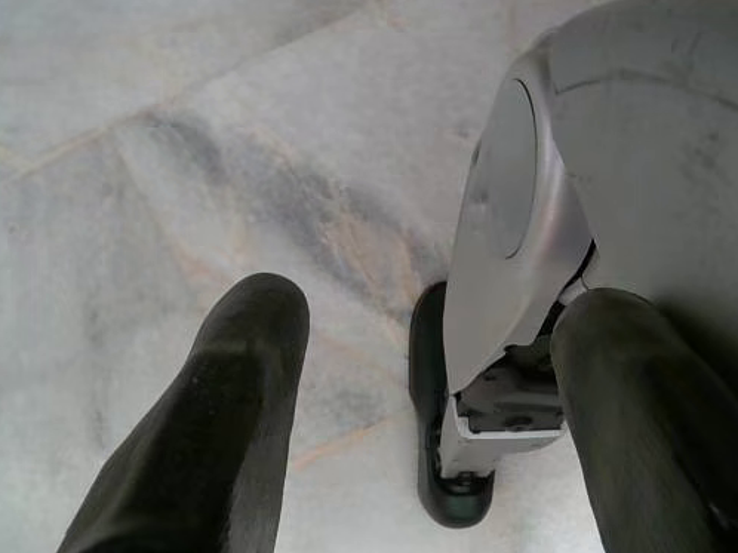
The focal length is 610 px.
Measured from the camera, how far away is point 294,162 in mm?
528

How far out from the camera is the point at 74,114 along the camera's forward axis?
1.743 feet

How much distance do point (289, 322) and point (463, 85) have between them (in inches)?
18.54

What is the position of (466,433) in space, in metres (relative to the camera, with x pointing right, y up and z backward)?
(0.050, -0.082, -0.312)

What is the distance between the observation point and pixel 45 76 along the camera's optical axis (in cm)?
53.2

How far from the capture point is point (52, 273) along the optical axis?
528 millimetres

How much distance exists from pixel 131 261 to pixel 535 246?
0.437m

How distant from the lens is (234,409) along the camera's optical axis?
6.5cm

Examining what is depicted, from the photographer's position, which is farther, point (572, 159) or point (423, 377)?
point (423, 377)

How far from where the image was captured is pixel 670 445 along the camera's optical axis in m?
0.062

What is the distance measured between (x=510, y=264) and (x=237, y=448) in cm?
14.6

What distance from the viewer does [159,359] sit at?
1.719 ft

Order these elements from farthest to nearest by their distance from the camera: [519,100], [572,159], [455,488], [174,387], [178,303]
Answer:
[178,303] > [455,488] > [519,100] > [572,159] > [174,387]

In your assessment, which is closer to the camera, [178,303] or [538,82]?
[538,82]

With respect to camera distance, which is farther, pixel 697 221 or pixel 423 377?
pixel 423 377

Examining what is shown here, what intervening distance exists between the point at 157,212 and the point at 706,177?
504 mm

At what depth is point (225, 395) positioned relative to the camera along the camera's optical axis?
66 mm

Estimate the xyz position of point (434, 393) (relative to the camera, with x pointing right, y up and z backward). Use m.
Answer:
(0.052, -0.094, -0.479)

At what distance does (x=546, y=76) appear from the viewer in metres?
0.156

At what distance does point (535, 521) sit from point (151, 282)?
39.1 cm

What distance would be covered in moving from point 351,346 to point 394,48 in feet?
0.854

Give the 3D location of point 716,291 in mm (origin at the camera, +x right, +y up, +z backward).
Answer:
(48, -2, -81)

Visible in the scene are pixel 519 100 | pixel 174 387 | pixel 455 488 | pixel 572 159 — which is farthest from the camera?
pixel 455 488
